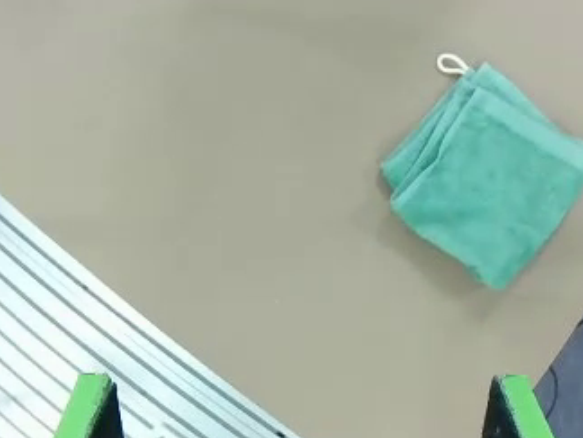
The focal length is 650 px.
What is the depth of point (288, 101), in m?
0.671
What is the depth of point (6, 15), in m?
0.676
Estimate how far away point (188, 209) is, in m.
0.656
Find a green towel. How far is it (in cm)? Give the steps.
Pixel: (486, 173)
Opposite edges: (421, 123), (553, 229)
Size in the image = √((553 − 421)² + (229 − 123)²) = 169 px
Real size ≈ 17.3 cm
Distance = focal length × real size / size in the image = 650 × 17.3 / 169 = 66.5 cm
